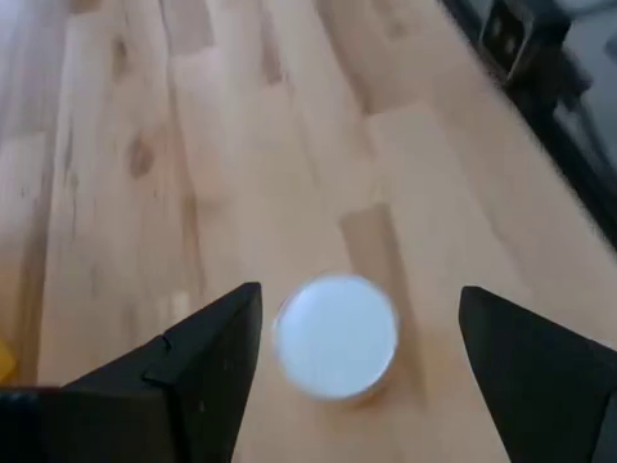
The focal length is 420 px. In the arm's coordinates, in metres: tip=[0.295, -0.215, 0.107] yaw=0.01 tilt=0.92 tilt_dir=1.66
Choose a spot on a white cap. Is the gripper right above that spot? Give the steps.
White cap: pixel (336, 322)
Going straight down, the gripper lands at: (371, 351)
Gap right in the picture: about -0.013 m
Gap up in the picture: about 0.011 m
Picture right, in the arm's axes = (cos(yaw), sin(yaw)) = (cos(0.01), sin(0.01)) = (1.000, 0.010)
Picture up, in the arm's axes = (-sin(yaw), cos(yaw)) = (-0.010, 1.000)
Move = gap right * picture right + gap up * picture up = -0.013 * (1.000, 0.010) + 0.011 * (-0.010, 1.000) = (-0.013, 0.011) m
Goal = tip + move = (0.295, -0.215) + (-0.013, 0.011) = (0.282, -0.204) m
Length of the move = sqrt((-0.013)^2 + 0.011^2) = 0.017 m
Lined up (within 0.02 m)? 0.017 < 0.02, so yes
